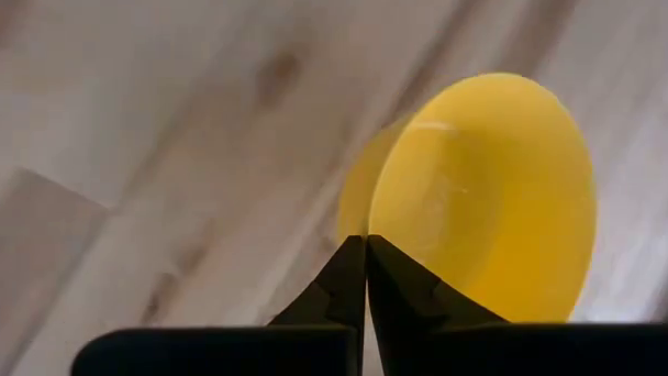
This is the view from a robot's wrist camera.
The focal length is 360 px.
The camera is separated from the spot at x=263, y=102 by 0.19 m.
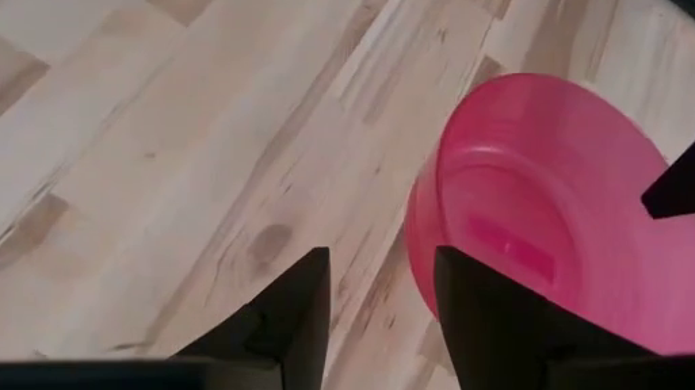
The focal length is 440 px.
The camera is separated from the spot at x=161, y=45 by 0.27 m.
